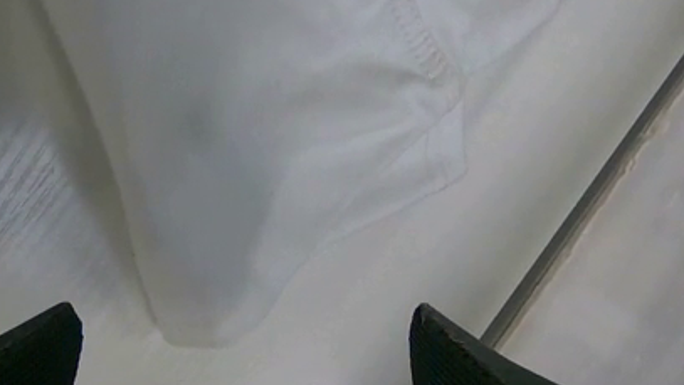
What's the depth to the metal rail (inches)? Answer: 15.0
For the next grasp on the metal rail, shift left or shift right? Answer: right
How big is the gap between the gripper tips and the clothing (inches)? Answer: 3.2
